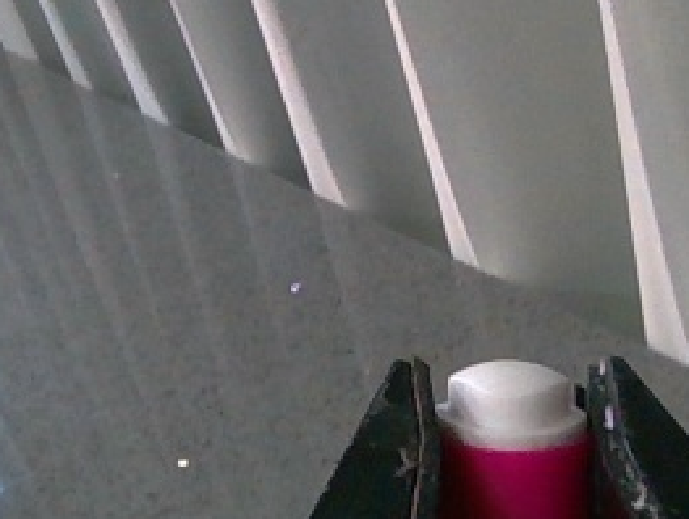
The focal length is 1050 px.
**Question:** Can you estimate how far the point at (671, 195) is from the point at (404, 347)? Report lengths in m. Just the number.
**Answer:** 0.182

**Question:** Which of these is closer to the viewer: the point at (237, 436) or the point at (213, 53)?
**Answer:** point at (237, 436)

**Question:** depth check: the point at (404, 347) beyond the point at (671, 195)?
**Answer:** Yep

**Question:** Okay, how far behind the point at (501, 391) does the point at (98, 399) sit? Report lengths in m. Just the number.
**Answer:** 0.503

